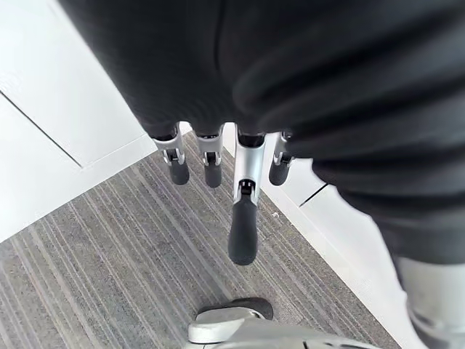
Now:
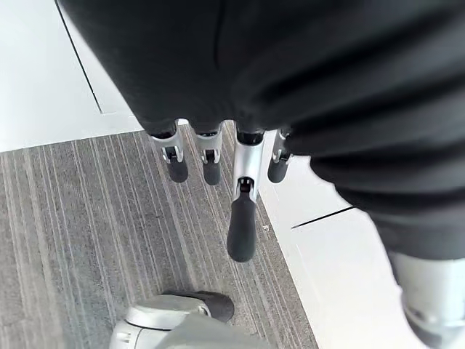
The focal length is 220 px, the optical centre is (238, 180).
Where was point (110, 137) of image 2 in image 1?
[100, 186]
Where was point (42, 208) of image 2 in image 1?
[63, 274]
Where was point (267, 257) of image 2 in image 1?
[286, 242]
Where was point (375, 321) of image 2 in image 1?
hidden
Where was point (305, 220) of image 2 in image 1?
[307, 195]
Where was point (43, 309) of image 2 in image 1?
out of view
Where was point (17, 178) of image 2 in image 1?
[32, 255]
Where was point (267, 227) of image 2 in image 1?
[276, 213]
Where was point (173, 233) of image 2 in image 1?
[189, 253]
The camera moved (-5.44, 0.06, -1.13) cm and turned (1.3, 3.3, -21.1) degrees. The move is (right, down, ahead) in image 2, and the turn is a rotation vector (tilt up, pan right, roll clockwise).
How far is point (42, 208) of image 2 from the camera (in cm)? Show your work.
Match in image 1: (63, 274)
Lens distortion: small
Without the rotation = (63, 274) rotated by (-1.3, -3.3, 21.1) degrees = (15, 209)
Disparity in x = 15 − 42 = -27 px
Pixels from centre = 15 − 238 = -223 px
Depth = (focal length × move right − pixels from centre × move ahead) ÷ disparity = (220 × (-5.44) − (-223) × (-1.13)) ÷ (-27) = (-1196.8 − 251.99) ÷ (-27) = -1448.79 ÷ (-27) = 53.7 cm
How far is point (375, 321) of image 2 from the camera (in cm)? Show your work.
Match in image 1: hidden, so can't triangulate
Depth ≈ 40.7 cm
